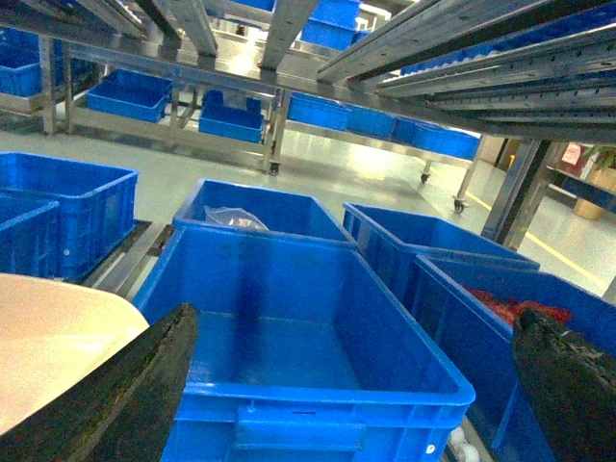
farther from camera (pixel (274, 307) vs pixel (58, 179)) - pixel (58, 179)
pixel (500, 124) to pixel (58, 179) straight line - 1249 millimeters
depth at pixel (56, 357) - 255 millimeters
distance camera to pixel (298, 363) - 630 millimeters
